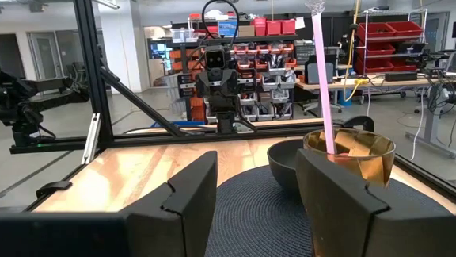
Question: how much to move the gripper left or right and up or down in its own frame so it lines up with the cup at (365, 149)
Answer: Right by 14.4 cm and down by 8.4 cm.

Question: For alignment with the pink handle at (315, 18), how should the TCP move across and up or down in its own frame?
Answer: Right by 5.9 cm and up by 5.6 cm.

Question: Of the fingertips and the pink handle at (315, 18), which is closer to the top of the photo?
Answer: The pink handle at (315, 18).

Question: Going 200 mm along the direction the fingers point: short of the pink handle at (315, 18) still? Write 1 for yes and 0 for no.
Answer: 0

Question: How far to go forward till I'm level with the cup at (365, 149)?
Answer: About 16.4 cm.

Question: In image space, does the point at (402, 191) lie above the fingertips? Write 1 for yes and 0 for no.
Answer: 0.

